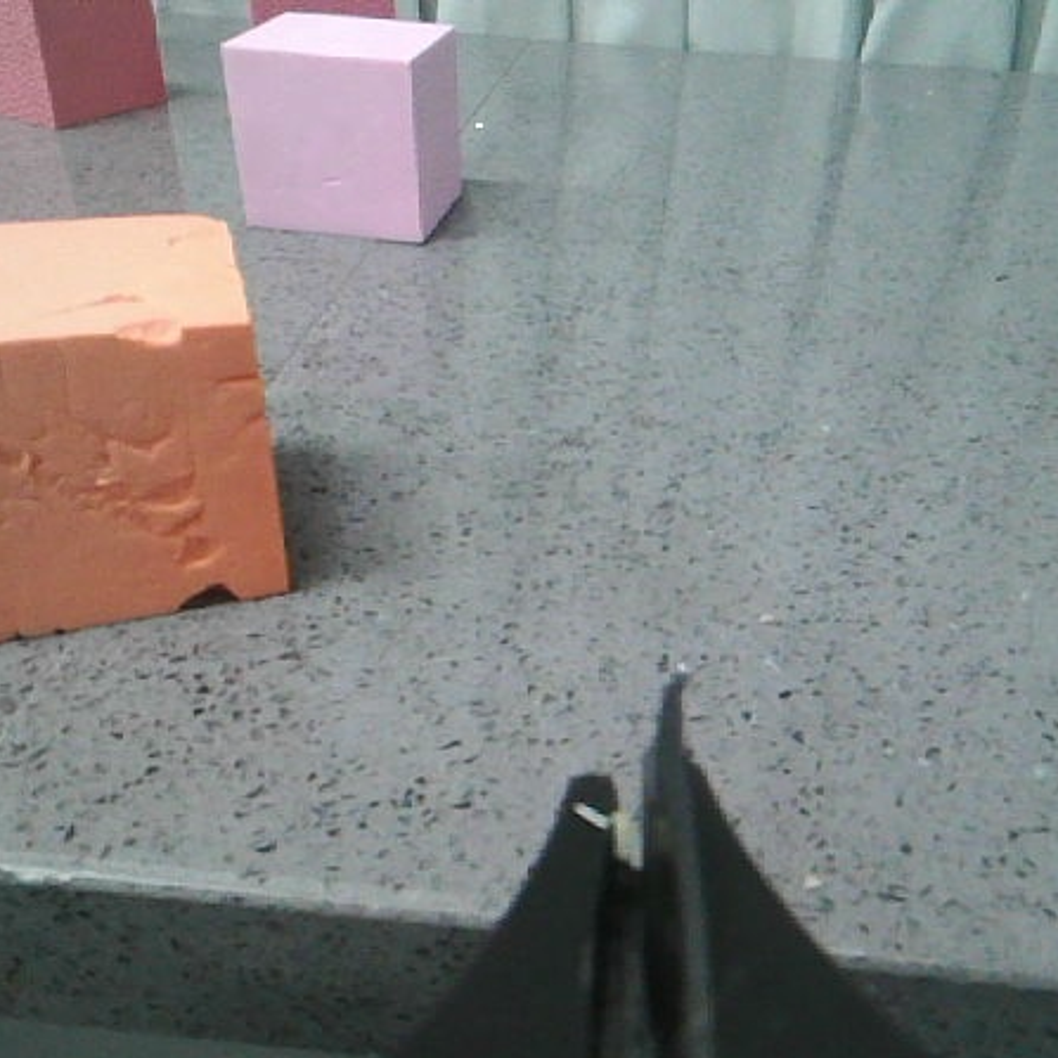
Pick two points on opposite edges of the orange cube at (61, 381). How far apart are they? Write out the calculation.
Physical size ≈ 8.2 cm
Edges: (36, 220), (100, 622)
Size in the image = √((100 - 36)² + (622 - 220)²) = 407 px
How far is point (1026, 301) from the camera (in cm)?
38.7
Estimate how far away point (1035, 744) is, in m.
0.21
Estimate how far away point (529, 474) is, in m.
0.28
